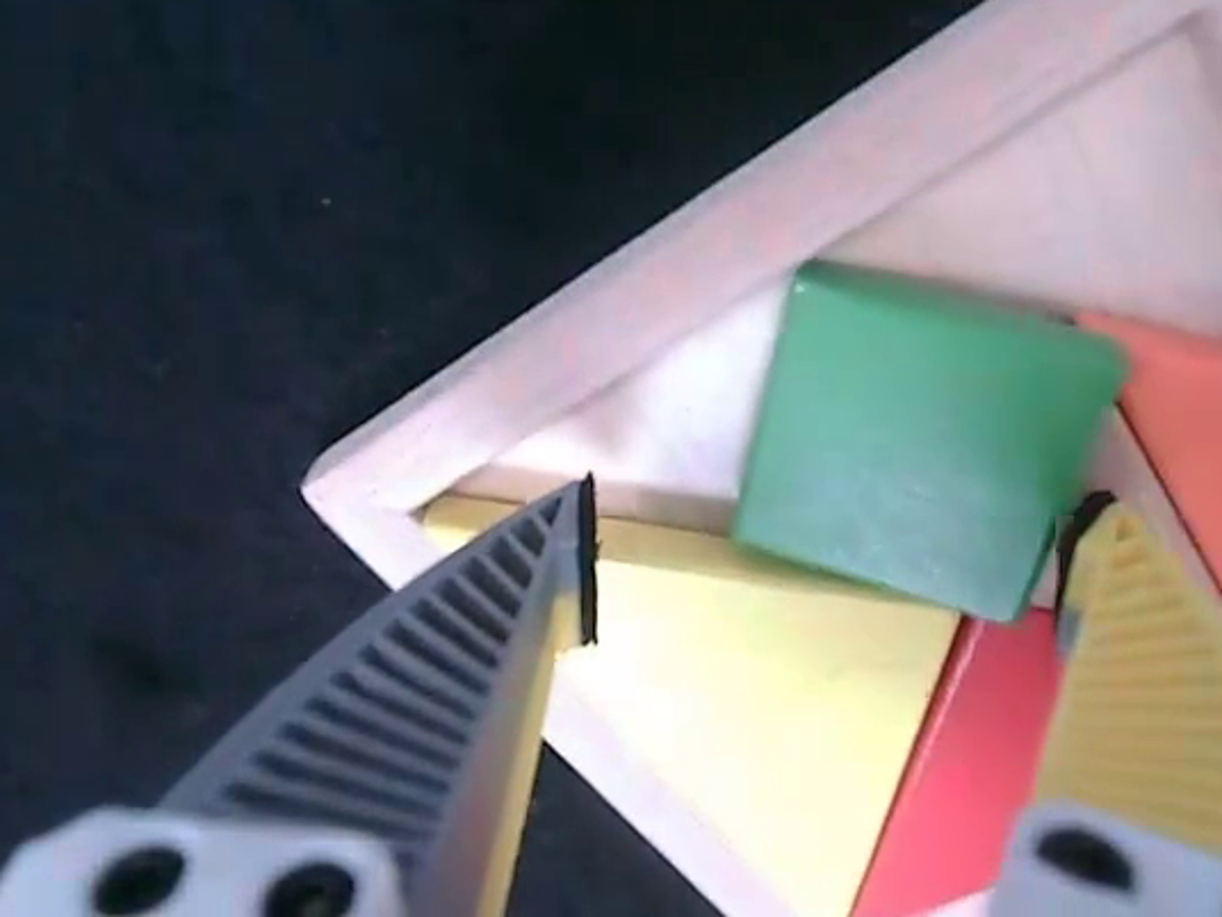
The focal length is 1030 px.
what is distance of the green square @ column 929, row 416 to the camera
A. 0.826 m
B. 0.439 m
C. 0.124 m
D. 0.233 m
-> C. 0.124 m
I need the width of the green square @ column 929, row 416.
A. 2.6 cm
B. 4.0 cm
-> B. 4.0 cm
